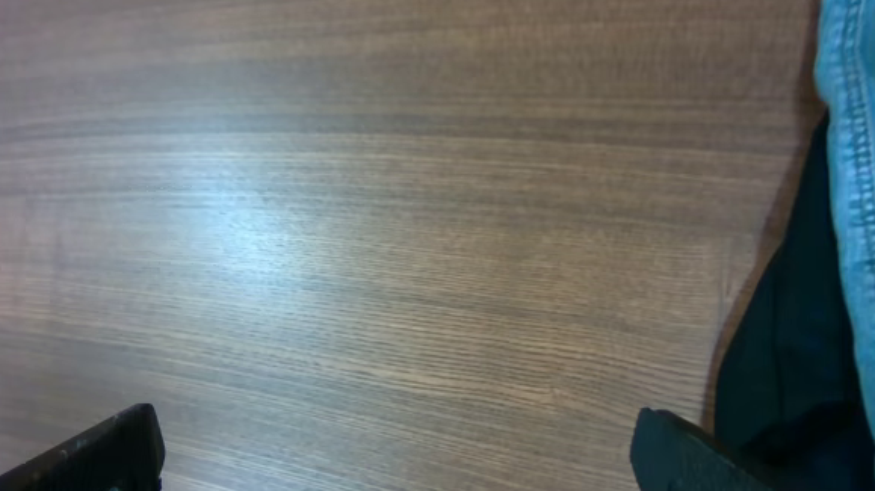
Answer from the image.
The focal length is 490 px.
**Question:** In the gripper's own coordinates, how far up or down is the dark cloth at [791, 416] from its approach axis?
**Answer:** Down 9 cm

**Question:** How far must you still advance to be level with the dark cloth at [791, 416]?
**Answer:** ~10 cm

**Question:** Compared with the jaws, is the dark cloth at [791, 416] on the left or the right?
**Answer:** Right

